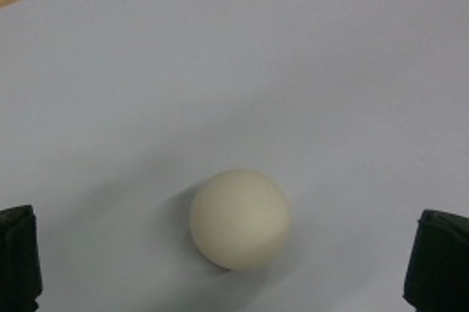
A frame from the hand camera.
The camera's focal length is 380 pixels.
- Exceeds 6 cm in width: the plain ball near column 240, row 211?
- no
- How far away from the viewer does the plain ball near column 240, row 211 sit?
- 13.7 cm
